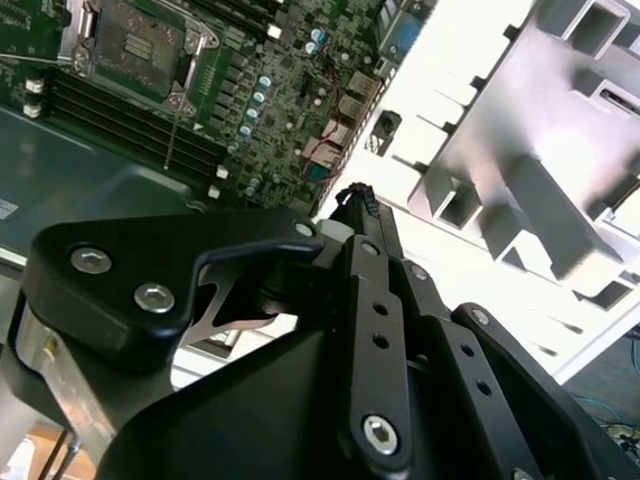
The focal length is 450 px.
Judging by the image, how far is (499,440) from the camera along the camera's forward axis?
2.88 inches

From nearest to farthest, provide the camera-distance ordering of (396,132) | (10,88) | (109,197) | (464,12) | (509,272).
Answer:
(464,12) < (396,132) < (109,197) < (10,88) < (509,272)

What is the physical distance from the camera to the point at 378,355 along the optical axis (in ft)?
0.267

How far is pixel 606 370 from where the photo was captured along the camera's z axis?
63.98 inches

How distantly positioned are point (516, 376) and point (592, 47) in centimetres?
27.2

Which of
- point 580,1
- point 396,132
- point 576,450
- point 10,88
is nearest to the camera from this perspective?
point 576,450

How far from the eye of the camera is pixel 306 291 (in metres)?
0.114

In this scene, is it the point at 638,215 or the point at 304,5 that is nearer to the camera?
the point at 304,5

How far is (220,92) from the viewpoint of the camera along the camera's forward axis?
0.329m

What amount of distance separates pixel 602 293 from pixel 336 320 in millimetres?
395

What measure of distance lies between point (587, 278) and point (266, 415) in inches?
9.63

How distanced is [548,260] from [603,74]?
170mm

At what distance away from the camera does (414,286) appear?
4.73 inches

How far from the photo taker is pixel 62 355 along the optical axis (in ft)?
0.247

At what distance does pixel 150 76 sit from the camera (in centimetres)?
33.1

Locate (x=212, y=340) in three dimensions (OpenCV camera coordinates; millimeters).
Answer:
(-65, 61, 269)

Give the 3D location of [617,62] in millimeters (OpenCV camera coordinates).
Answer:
(215, -129, 313)

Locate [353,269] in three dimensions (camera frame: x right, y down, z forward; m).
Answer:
(0.008, 0.007, 0.109)

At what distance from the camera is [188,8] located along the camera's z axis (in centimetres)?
30.5

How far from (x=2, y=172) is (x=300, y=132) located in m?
0.204

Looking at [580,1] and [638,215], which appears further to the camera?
[638,215]

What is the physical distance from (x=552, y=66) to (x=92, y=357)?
354mm

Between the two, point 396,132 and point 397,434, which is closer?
point 397,434
